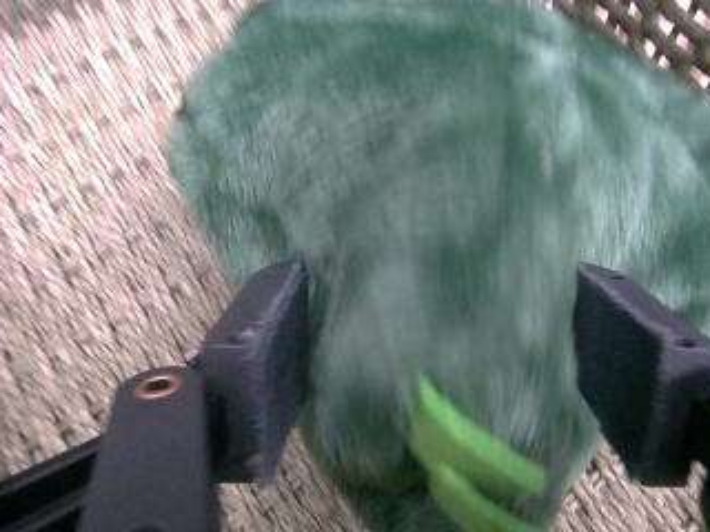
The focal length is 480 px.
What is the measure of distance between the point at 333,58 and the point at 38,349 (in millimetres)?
137

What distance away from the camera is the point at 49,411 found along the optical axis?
16.4 cm

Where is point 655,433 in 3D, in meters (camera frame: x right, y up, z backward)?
(0.045, -0.025, -0.069)

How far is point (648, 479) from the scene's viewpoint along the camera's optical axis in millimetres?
70

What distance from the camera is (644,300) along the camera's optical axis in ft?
0.26

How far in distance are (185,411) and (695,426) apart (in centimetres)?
7.2

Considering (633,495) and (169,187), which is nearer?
(633,495)

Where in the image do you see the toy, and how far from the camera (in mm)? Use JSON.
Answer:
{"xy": [455, 222], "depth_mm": 119}

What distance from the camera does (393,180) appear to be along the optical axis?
0.404 feet

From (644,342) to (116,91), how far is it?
0.21 metres

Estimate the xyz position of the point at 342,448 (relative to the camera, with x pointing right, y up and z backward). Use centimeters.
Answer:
(-0.2, -3.6, -9.4)

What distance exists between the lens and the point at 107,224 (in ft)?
0.60

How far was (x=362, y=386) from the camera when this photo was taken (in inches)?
3.68

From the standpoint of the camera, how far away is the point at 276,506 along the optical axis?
0.500 feet

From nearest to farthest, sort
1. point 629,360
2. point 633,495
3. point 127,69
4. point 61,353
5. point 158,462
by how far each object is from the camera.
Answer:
point 158,462
point 629,360
point 633,495
point 61,353
point 127,69

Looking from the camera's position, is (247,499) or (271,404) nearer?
(271,404)

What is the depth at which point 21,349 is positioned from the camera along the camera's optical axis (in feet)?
0.56

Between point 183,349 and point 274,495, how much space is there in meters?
0.06
